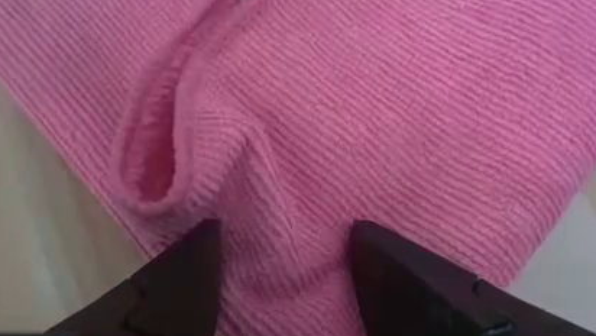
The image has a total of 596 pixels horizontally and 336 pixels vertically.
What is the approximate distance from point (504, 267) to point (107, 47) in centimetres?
11.0

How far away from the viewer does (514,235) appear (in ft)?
0.38

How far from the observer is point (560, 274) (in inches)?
4.86

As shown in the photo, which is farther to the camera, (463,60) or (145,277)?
(463,60)

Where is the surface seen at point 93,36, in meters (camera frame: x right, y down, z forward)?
(-0.054, -0.035, 0.118)

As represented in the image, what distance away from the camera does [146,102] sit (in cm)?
11.3

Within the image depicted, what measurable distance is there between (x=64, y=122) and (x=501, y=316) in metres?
0.10

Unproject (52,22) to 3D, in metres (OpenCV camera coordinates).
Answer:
(-0.065, -0.039, 0.117)

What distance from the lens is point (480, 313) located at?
67 millimetres

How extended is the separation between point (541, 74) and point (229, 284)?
0.300 feet

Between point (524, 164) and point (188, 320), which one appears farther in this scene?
point (524, 164)

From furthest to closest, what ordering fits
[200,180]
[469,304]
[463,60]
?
[463,60]
[200,180]
[469,304]

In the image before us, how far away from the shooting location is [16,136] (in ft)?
0.38

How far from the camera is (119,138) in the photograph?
4.30 inches

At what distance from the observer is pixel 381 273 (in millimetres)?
89

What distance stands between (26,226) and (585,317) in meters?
0.14

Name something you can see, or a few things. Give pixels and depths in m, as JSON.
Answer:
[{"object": "pink towel", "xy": [385, 81], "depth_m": 0.120}]

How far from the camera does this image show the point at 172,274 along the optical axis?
0.07 metres
